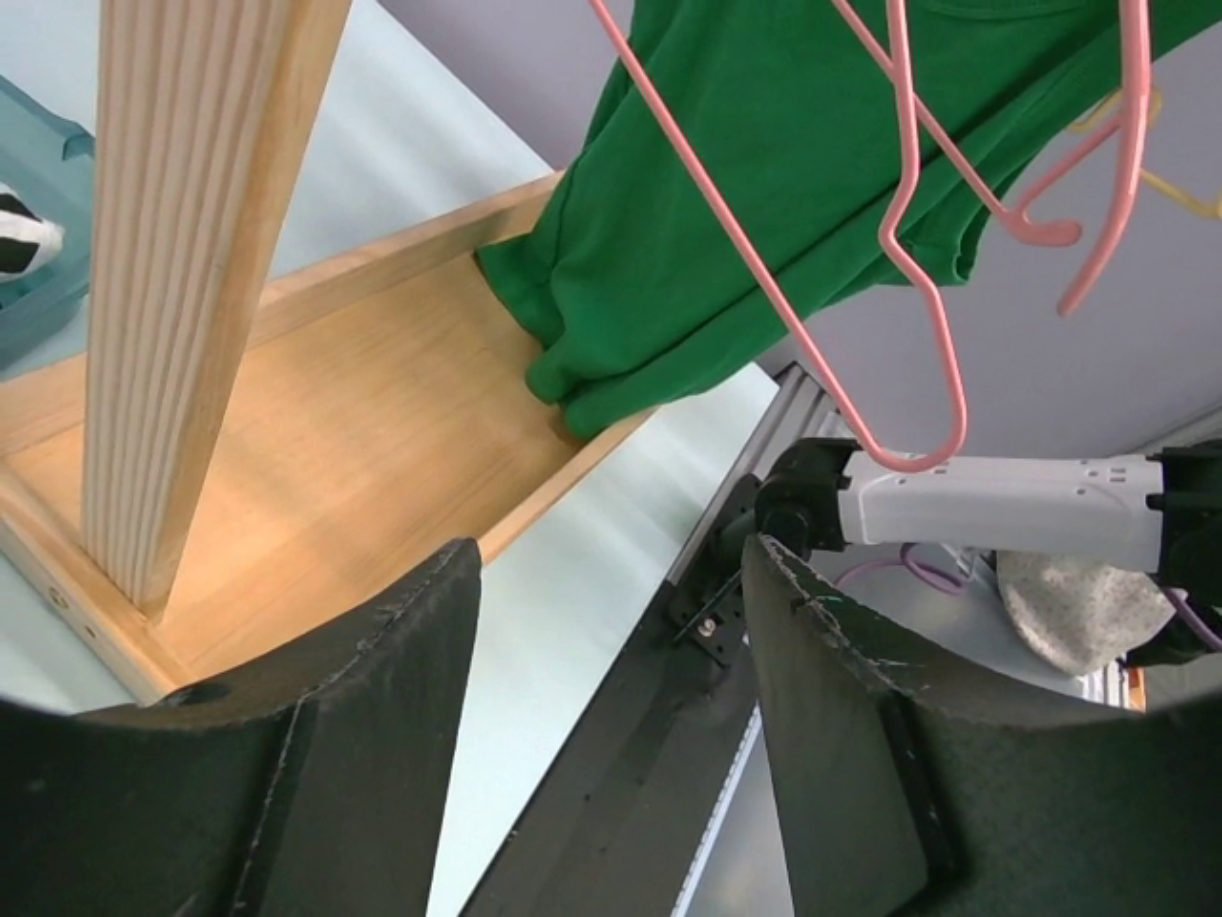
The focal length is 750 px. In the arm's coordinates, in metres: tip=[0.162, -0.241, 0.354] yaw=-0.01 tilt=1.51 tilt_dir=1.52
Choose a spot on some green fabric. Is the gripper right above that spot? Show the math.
Green fabric: pixel (631, 285)
Where the gripper would land: (286, 822)
Gap right in the picture ≈ 0.131 m
Gap up in the picture ≈ 0.348 m
Picture right, in the arm's axes = (cos(yaw), sin(yaw)) = (cos(-0.01), sin(-0.01)) = (1.000, -0.010)
Picture up, in the arm's axes = (-sin(yaw), cos(yaw)) = (0.010, 1.000)
Move = gap right · picture right + gap up · picture up = 0.131 · (1.000, -0.010) + 0.348 · (0.010, 1.000) = (0.134, 0.347) m
Goal = tip + move = (0.162, -0.241) + (0.134, 0.347) = (0.296, 0.106) m
Length of the move = √(0.134² + 0.347²) = 0.372 m
Lined up (within 0.02 m)? 0.372 ≥ 0.02, so no
